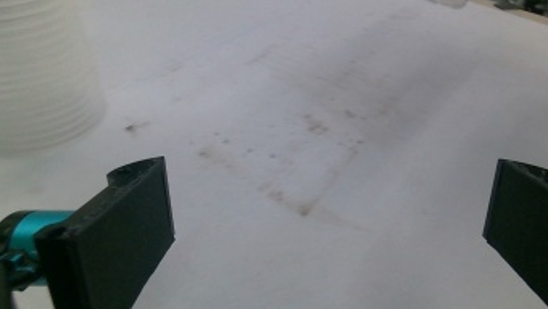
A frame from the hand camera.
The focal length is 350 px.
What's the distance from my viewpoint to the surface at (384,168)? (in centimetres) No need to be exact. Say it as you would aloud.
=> twenty-one centimetres
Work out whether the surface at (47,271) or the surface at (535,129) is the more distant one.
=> the surface at (535,129)
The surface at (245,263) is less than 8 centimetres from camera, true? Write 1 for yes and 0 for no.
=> 0
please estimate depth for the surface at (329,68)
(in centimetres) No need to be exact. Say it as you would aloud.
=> thirty centimetres
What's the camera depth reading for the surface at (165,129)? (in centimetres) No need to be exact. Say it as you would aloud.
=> twenty-two centimetres
